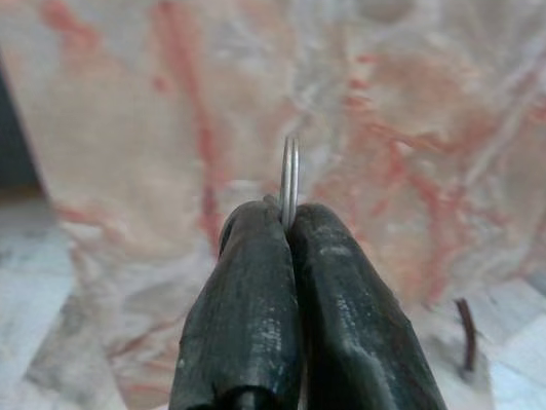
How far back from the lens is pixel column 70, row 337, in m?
0.895 m.

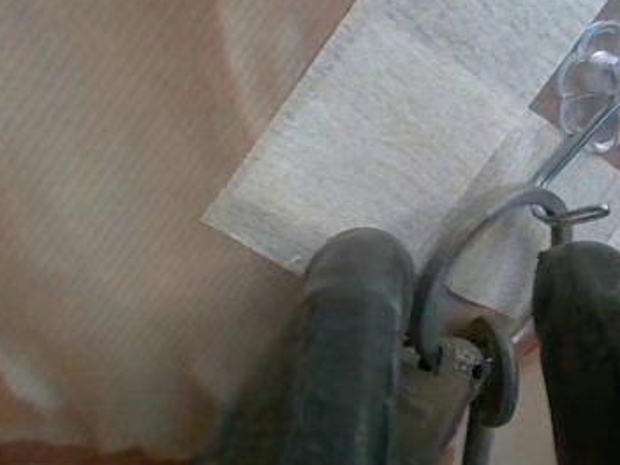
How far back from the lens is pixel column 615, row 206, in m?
0.123 m.

